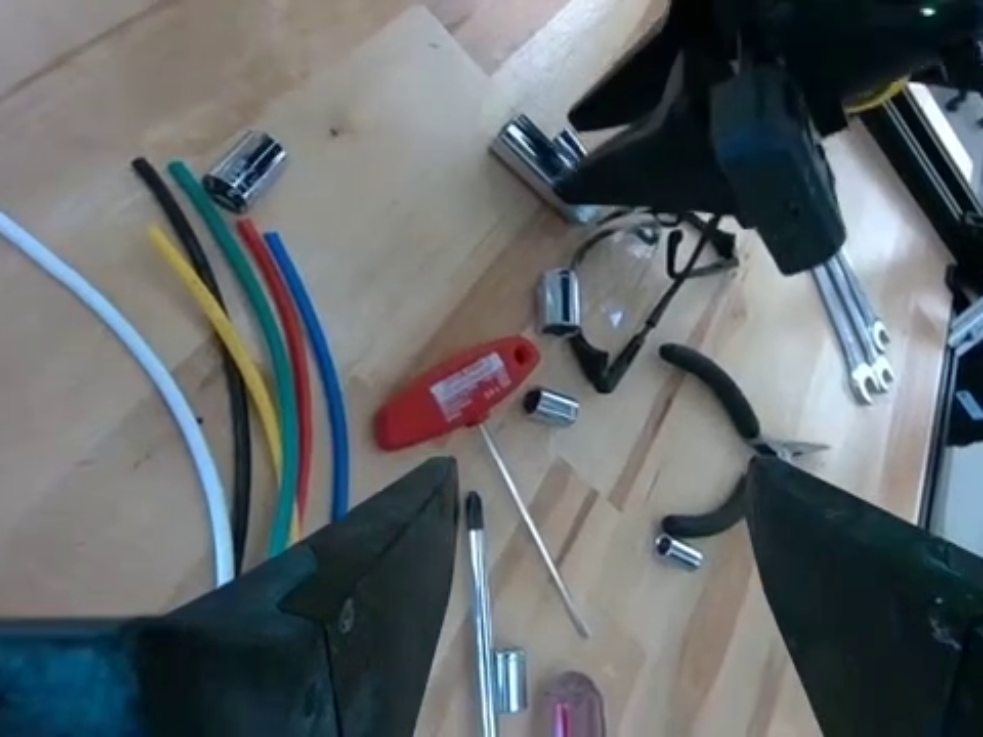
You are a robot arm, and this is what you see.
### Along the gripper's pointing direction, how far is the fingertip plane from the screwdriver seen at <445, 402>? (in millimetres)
128 millimetres.

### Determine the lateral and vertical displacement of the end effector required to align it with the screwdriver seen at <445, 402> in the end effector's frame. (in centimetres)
Left by 4.9 centimetres, down by 3.7 centimetres.

